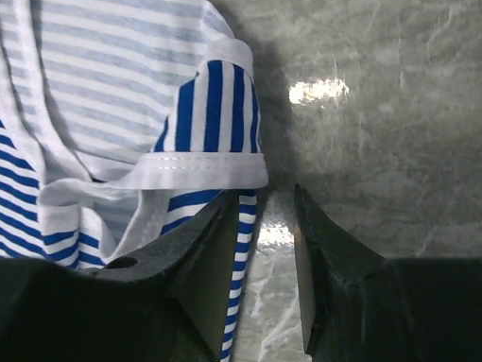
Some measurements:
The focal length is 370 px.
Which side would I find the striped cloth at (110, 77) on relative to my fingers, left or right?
left

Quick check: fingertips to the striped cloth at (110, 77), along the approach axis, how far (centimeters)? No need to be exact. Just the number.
6

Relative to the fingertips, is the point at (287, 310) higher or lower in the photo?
lower

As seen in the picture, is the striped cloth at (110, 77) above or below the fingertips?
above

